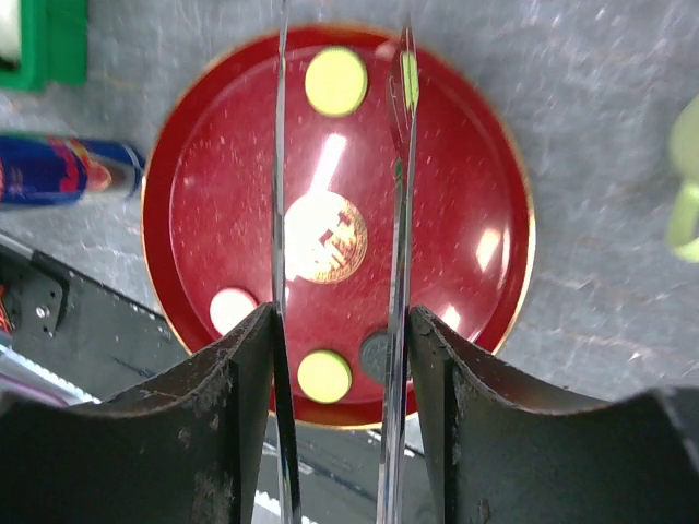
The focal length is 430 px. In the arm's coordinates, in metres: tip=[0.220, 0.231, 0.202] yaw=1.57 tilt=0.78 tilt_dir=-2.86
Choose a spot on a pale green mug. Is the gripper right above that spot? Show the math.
Pale green mug: pixel (683, 146)
Where the gripper would land: (406, 252)
Offset right in the image ~ 0.166 m
Offset up in the image ~ 0.070 m
Image right, in the arm's axes = (cos(yaw), sin(yaw)) = (cos(1.57), sin(1.57)) = (0.001, 1.000)
Image up, in the arm's axes = (-sin(yaw), cos(yaw)) = (-1.000, 0.001)
Move = offset right * image right + offset up * image up = 0.166 * (0.001, 1.000) + 0.070 * (-1.000, 0.001) = (-0.070, 0.166) m
Goal = tip + move = (0.220, 0.231) + (-0.070, 0.166) = (0.150, 0.397) m
Distance to move = sqrt((-0.070)**2 + 0.166**2) = 0.180 m
Lined up (within 0.02 m)? 0.180 >= 0.02, so no
